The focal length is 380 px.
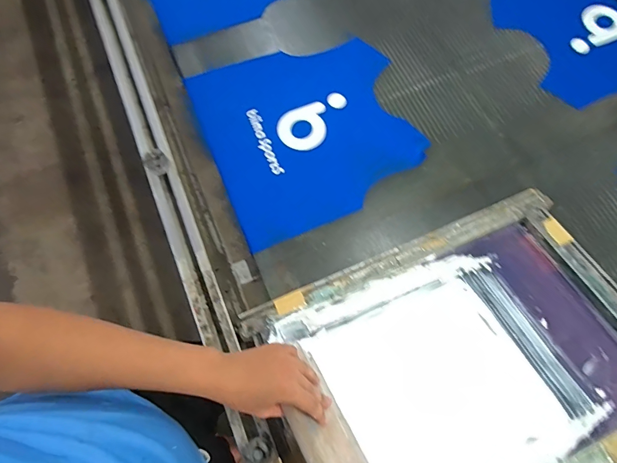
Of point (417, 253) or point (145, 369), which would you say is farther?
point (417, 253)

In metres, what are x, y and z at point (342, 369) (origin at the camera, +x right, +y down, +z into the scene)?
(0.054, 0.219, 0.597)

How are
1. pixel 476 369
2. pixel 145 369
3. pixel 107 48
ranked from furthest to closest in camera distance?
pixel 107 48
pixel 476 369
pixel 145 369

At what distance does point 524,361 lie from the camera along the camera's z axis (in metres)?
0.57

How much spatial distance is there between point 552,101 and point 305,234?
601mm

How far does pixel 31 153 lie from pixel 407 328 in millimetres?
1814

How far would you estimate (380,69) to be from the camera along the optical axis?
810 millimetres

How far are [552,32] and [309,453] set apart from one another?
97.3 cm

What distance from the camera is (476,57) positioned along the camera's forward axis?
82.1 centimetres

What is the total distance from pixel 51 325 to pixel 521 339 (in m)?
0.62

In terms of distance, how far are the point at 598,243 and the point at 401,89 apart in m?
0.47

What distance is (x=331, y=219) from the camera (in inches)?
27.07

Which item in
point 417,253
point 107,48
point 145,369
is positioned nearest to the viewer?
point 145,369

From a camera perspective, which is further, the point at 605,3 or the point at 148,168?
the point at 605,3

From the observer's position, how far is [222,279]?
65.4 cm

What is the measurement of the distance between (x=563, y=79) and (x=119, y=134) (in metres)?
1.67

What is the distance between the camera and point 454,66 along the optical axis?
81.3 centimetres

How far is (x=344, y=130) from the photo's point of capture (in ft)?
2.46

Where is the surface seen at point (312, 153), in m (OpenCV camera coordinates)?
(0.009, -0.152, 0.735)

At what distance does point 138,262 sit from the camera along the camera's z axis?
60.40 inches

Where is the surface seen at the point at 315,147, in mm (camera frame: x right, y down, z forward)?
(14, -164, 740)

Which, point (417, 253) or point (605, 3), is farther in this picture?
point (605, 3)

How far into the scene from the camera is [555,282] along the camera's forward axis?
614mm
